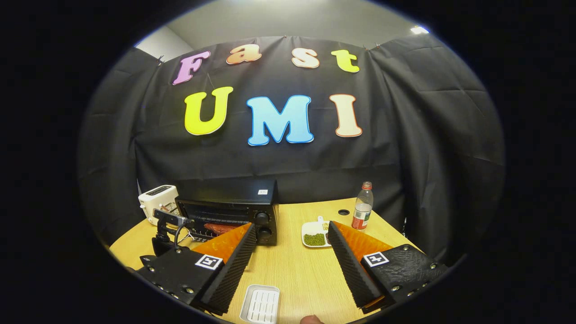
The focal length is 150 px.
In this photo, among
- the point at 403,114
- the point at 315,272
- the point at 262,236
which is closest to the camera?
the point at 315,272

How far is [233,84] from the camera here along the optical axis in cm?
66.9

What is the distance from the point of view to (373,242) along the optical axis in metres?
0.086

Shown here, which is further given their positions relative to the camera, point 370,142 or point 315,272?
point 370,142

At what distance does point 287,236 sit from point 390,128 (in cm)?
89.0

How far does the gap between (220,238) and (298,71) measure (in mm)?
920

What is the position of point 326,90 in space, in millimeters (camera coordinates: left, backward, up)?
(-212, -706, 485)

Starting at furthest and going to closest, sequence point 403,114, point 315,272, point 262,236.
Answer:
point 403,114 > point 262,236 > point 315,272

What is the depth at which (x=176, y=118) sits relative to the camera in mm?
653

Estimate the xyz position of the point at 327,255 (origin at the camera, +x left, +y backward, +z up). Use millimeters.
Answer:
(-112, -335, -298)

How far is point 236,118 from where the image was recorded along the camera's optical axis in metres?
0.695

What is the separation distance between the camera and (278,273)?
0.905 ft

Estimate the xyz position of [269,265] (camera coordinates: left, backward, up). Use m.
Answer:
(0.056, -0.309, -0.315)

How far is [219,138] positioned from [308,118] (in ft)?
1.597

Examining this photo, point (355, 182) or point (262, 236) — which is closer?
point (262, 236)

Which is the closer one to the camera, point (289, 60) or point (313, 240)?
point (313, 240)

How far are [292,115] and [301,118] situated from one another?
1.98 inches

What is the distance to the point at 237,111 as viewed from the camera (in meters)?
0.691

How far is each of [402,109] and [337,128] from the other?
487mm

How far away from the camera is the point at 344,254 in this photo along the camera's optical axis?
0.085 meters

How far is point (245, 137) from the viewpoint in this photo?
2.325 ft

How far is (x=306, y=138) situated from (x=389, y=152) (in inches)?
20.94

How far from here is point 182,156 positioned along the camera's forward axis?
69.5cm
